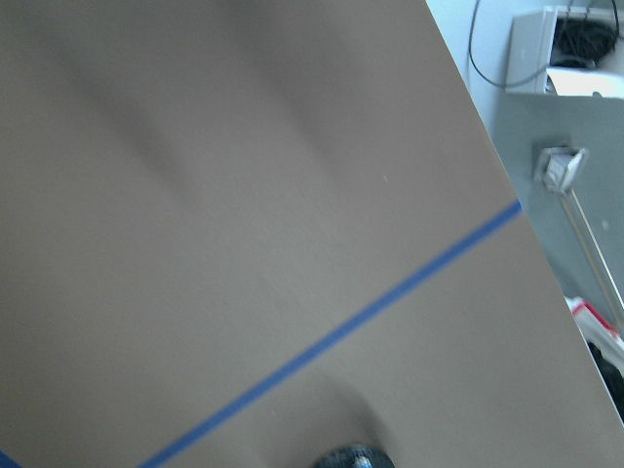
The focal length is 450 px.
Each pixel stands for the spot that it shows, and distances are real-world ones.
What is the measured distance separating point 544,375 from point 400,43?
0.299m

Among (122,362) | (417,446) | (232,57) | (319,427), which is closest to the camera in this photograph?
(232,57)

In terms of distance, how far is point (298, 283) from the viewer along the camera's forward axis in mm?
310

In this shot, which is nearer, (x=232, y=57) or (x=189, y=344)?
(x=232, y=57)

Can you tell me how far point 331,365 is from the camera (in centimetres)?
33.8

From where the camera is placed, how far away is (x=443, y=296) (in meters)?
0.336

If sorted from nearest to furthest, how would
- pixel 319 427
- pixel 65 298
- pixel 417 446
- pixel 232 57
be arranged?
pixel 232 57 → pixel 65 298 → pixel 319 427 → pixel 417 446

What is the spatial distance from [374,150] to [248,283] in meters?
0.121

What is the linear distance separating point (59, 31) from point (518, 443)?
46.4 cm

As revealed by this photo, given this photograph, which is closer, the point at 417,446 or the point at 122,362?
the point at 122,362

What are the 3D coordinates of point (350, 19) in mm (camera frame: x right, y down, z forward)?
(22, -122, 258)

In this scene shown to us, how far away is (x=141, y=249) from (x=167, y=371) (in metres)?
0.093

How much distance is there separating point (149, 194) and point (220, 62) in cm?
8.8

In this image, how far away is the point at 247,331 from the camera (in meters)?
0.315

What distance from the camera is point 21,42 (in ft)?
0.762

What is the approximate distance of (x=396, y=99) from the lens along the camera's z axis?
279mm

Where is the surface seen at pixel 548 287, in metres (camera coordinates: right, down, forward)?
(0.185, 0.043, 0.352)

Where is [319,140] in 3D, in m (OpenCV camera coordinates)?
(0.004, -0.057, 0.279)

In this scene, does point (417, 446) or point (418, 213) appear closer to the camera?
point (418, 213)

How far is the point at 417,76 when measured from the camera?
276mm

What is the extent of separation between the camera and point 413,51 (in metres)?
0.271

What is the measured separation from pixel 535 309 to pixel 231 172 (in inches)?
10.25

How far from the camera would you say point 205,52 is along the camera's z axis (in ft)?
0.821
